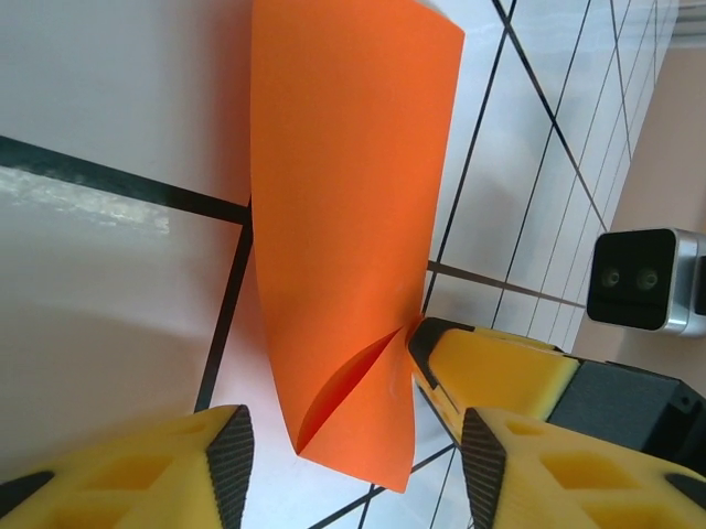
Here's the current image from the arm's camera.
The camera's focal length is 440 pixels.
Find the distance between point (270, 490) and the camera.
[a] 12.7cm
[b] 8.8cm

a

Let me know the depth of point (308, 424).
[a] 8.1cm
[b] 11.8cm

b

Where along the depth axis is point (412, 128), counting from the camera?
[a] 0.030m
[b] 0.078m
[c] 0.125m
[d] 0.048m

c

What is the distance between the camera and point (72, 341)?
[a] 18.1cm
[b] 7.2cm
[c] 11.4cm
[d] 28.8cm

b

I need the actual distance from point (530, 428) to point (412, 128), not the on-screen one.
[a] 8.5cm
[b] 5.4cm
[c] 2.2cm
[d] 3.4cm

a

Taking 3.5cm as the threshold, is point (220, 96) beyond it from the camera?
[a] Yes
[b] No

a

